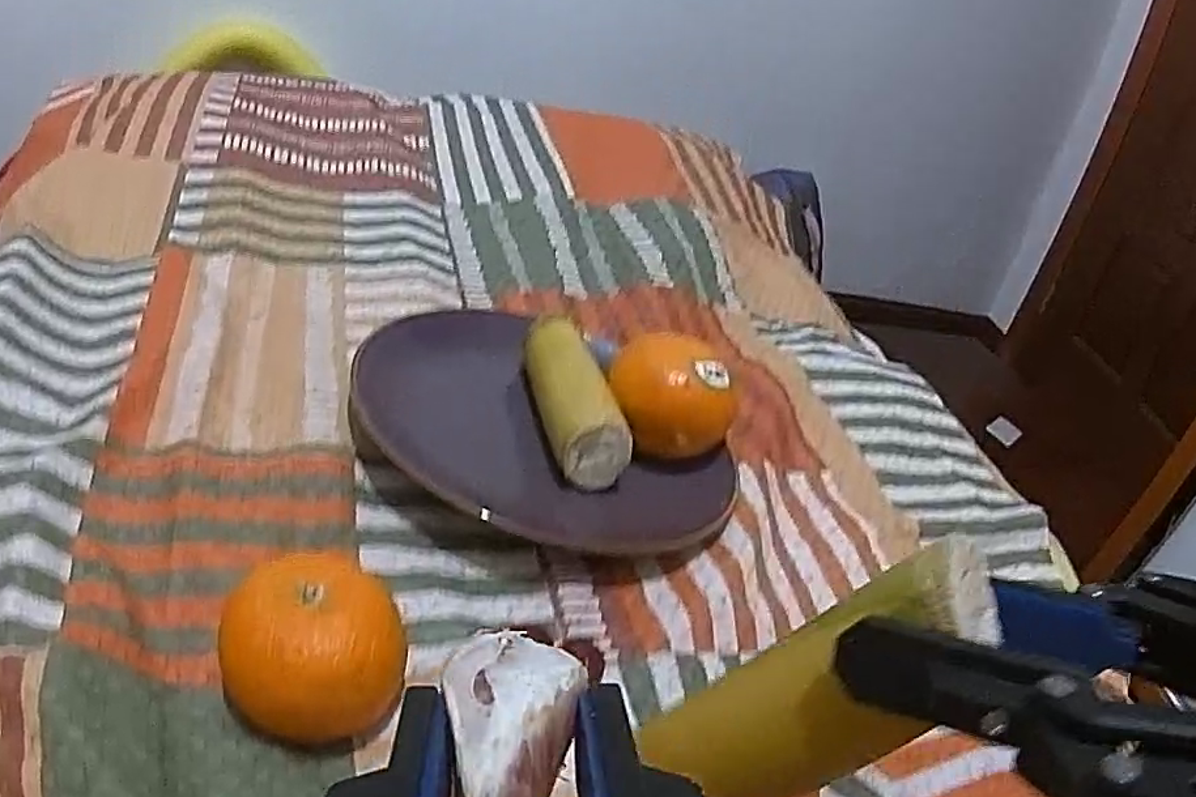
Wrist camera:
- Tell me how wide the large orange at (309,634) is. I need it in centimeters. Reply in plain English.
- To fit around the large orange at (309,634), the fingers should spread 6.0 cm.
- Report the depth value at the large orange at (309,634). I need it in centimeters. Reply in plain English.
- The distance between the camera and the large orange at (309,634) comes out to 23.9 cm.
